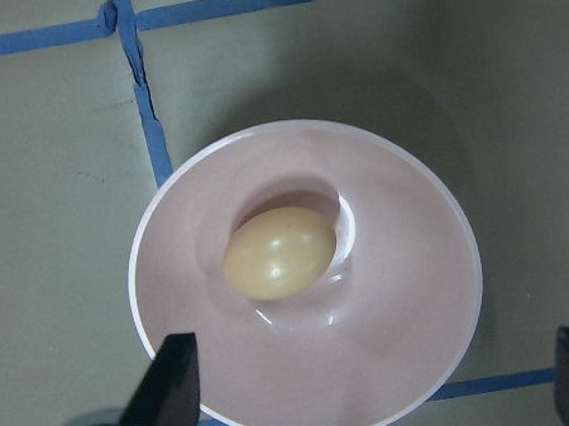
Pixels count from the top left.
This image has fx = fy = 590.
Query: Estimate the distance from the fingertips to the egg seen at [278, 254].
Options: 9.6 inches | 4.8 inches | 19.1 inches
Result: 4.8 inches
